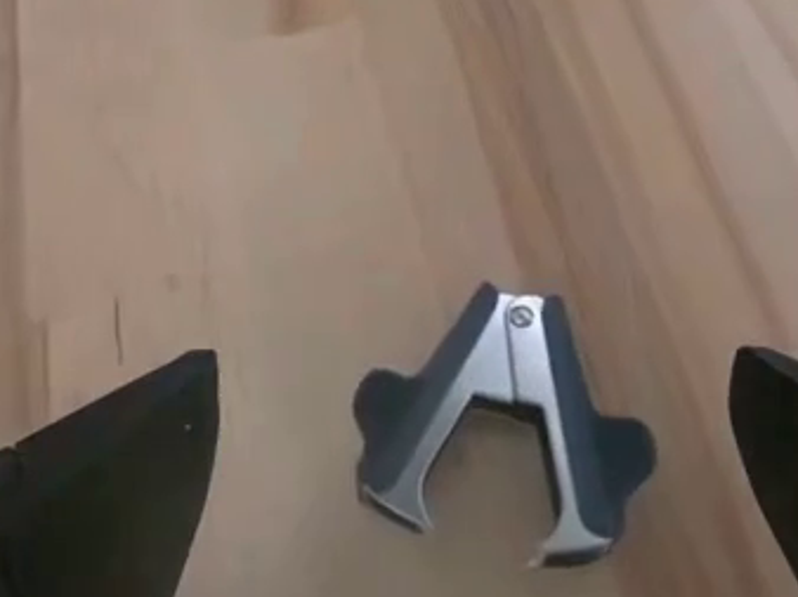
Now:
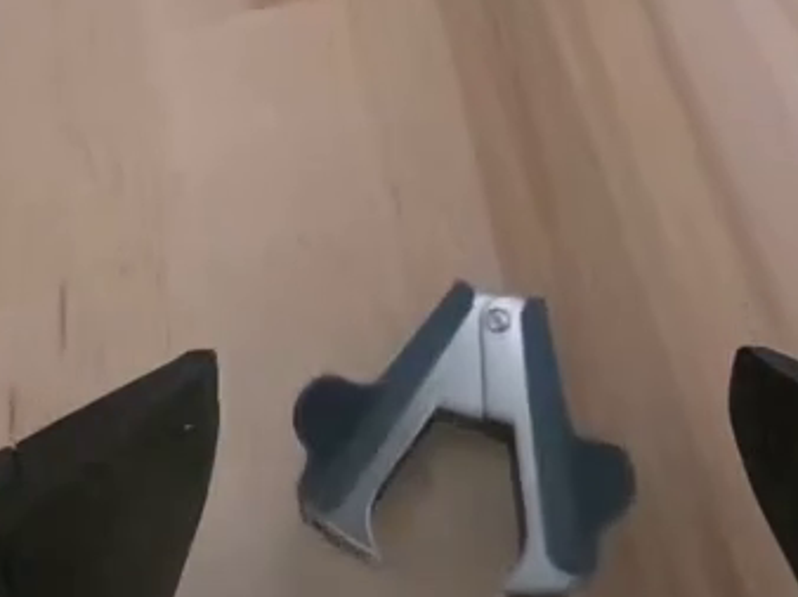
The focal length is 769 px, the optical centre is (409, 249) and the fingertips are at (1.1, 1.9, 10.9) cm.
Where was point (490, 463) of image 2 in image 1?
[523, 442]
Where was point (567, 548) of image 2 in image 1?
[597, 514]
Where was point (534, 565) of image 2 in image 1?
[569, 530]
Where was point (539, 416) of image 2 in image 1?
[564, 399]
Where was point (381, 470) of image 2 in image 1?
[428, 452]
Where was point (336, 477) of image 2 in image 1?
[389, 460]
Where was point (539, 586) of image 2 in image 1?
[574, 548]
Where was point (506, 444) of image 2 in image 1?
[536, 425]
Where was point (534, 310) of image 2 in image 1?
[553, 306]
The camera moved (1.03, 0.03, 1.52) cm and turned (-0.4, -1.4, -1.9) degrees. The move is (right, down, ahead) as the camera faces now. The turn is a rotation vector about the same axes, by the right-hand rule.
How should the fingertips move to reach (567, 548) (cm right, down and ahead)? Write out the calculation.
Match in image 1: (597, 514)
Lens distortion: small
With the camera's turn undone = (597, 514) rotated by (0.4, 1.4, 1.9) degrees = (608, 516)
Disparity in x = 608 − 567 = 41 px
Pixels from centre = 608 − 409 = 199 px
Depth = (focal length × move right − pixels from centre × move ahead) / disparity = (769 × 1.03 − 199 × 1.52) / 41 = (792.07 − 302.48) / 41 = 489.59 / 41 = 11.9 cm
Right of the camera = (x − centre x) × depth / focal length = (567 − 409) × 11.9 / 769 = 2.4 cm
Down from the camera = (y − centre y) × depth / focal length = (548 − 249) × 11.9 / 769 = 4.6 cm
Offset = (right, down, depth) − fingertips = (2.4, 4.6, 11.9) − (1.1, 1.9, 10.9) = (1.3, 2.7, 1.0) cm
Is that point where the fingertips would close? no
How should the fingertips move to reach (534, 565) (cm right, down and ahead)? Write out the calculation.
Match in image 1: (569, 530)
Lens distortion: small
With the camera's turn undone = (569, 530) rotated by (0.4, 1.4, 1.9) degrees = (579, 531)
Disparity in x = 579 − 534 = 45 px
Pixels from centre = 579 − 409 = 170 px
Depth = (focal length × move right − pixels from centre × move ahead) / disparity = (769 × 1.03 − 170 × 1.52) / 45 = (792.07 − 258.4) / 45 = 533.67 / 45 = 11.9 cm
Right of the camera = (x − centre x) × depth / focal length = (534 − 409) × 11.9 / 769 = 1.9 cm
Down from the camera = (y − centre y) × depth / focal length = (565 − 249) × 11.9 / 769 = 4.9 cm
Offset = (right, down, depth) − fingertips = (1.9, 4.9, 11.9) − (1.1, 1.9, 10.9) = (0.8, 3.0, 1.0) cm
Is that point where the fingertips would close? no
